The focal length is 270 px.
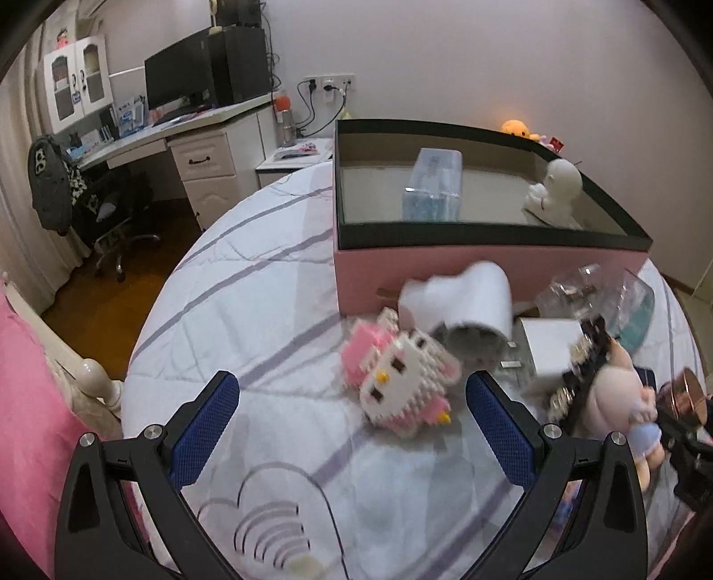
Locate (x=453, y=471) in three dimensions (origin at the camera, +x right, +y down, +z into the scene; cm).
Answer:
(4.5, 7.7, 9.5)

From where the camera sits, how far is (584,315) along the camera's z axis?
0.134 m

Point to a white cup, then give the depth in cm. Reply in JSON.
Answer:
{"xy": [468, 304], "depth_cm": 10.2}

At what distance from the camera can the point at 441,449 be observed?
0.103 meters

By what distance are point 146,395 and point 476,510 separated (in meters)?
0.177

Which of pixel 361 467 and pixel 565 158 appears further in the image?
pixel 565 158

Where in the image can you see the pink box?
(445, 272)

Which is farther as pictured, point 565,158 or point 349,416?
point 565,158

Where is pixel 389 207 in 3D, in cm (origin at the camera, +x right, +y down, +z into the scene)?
(3.5, -7.6, 23.2)

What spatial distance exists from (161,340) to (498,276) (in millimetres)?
195

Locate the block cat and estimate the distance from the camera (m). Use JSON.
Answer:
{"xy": [403, 383], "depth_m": 0.102}

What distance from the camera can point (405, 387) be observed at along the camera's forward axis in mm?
101

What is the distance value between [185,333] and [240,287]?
4.8cm

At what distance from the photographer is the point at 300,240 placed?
0.205m

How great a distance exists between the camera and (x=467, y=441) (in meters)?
0.104

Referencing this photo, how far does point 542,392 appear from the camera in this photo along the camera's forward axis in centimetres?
11.4

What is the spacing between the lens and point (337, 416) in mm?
116

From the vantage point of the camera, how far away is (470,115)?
1.000 meters

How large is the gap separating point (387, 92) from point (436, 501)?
138.7 centimetres

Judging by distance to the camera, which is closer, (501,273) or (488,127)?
(501,273)
